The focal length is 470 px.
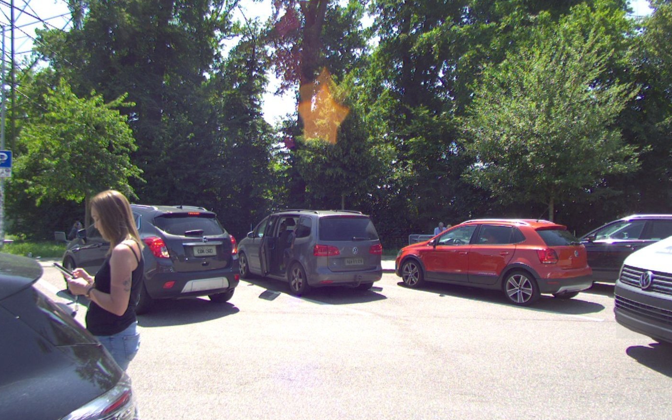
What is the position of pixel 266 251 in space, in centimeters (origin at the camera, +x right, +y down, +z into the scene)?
(-138, 78, 924)

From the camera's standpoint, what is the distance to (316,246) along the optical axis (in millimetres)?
8800

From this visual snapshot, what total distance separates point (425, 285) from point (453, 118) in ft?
54.1

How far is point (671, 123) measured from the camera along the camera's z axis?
836 inches

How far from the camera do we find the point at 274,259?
32.9 feet

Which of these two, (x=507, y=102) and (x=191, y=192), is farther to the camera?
(x=191, y=192)

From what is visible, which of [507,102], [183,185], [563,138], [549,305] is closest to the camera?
[549,305]

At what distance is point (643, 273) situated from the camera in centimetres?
551

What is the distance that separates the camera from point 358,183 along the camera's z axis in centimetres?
1815

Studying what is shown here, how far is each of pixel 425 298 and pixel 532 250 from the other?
1.99m

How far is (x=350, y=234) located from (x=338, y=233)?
0.32 metres

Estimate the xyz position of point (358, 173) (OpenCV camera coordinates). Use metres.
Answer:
(0.82, -1.36, 18.41)

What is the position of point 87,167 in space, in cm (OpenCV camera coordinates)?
(-947, -157, 1727)

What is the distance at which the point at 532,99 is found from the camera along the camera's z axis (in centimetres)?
1991

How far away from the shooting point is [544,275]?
8.25 metres

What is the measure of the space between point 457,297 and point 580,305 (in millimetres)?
2014

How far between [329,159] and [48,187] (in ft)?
33.9

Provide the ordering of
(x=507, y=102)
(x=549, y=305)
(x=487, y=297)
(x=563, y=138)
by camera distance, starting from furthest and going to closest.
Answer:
1. (x=507, y=102)
2. (x=563, y=138)
3. (x=487, y=297)
4. (x=549, y=305)

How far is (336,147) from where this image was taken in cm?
1781

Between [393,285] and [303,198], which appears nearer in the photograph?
[393,285]

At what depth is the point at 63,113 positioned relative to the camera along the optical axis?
55.8 feet

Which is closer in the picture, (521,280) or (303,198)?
(521,280)

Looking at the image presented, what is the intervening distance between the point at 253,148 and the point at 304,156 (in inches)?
477
